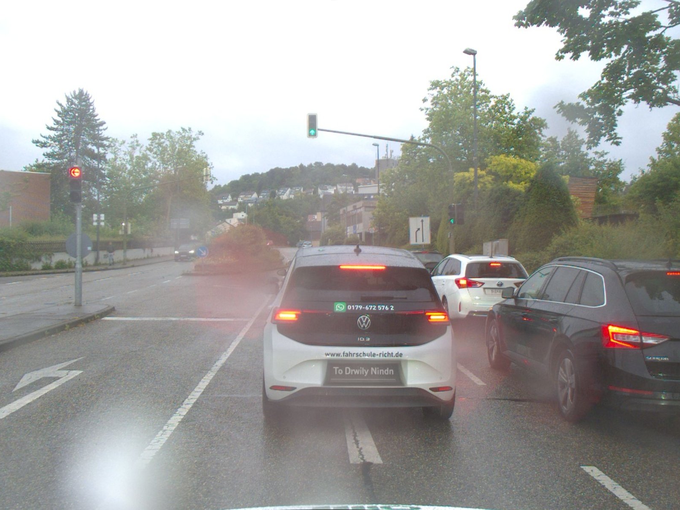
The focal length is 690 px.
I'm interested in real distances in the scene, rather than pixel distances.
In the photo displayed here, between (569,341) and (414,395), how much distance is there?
173 centimetres

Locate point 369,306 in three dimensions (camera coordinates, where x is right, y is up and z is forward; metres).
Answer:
(0.24, -0.42, 5.79)

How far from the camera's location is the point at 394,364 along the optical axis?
5.76m

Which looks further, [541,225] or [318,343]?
[541,225]

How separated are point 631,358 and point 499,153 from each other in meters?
50.2

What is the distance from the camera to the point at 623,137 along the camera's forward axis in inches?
615

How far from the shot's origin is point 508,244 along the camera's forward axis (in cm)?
2728

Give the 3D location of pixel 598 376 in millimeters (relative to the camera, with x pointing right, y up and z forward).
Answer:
(2227, -995, 5946)

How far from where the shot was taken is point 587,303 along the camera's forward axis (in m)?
6.64

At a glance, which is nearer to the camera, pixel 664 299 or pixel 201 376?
pixel 664 299

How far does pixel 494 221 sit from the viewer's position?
29537 millimetres

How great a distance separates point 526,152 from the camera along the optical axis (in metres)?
55.7

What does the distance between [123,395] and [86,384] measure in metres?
0.82

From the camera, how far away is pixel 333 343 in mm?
5824

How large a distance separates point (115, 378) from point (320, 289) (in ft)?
11.6

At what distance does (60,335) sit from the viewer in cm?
1191

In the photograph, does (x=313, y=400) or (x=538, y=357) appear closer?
(x=313, y=400)

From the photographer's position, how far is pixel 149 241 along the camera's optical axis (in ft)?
217

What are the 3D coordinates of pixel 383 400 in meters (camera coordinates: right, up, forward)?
(0.36, -1.15, 5.71)

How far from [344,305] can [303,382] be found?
70 centimetres

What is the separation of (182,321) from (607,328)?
1024cm

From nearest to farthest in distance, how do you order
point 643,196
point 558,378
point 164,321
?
point 558,378 → point 164,321 → point 643,196

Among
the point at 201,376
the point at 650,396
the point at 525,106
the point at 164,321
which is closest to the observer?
the point at 650,396
